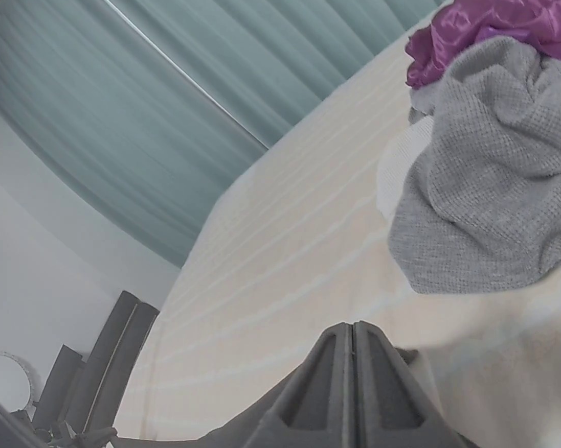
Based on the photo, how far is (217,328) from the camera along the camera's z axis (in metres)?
0.475

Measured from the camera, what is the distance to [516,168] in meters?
0.115

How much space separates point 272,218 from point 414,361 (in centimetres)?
43.9

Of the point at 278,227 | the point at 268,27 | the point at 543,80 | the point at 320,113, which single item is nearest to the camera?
the point at 543,80

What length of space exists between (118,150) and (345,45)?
68.47 inches

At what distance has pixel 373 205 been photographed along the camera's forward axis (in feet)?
1.020

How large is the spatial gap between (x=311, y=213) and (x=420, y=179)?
260 millimetres

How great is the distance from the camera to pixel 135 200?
2.105 meters

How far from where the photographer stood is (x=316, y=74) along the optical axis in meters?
1.212

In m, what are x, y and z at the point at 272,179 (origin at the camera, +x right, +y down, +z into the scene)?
(-0.024, -0.129, 0.776)

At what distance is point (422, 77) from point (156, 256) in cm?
253.4

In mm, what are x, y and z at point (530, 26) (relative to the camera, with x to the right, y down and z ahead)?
(182, -150, 106)

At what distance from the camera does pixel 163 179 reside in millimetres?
1942

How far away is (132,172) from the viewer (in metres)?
1.959

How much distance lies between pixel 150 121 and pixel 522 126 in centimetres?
192.4

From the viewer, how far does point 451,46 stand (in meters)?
0.170

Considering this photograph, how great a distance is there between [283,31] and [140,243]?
6.771ft

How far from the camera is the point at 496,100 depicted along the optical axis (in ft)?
0.399

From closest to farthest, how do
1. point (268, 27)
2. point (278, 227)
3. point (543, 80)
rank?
point (543, 80) < point (278, 227) < point (268, 27)

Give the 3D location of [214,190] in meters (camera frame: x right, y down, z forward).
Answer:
(-0.475, -0.232, 1.908)

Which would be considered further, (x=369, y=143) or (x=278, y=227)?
(x=278, y=227)

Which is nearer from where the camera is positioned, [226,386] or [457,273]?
[457,273]

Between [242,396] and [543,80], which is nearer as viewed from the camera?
[543,80]
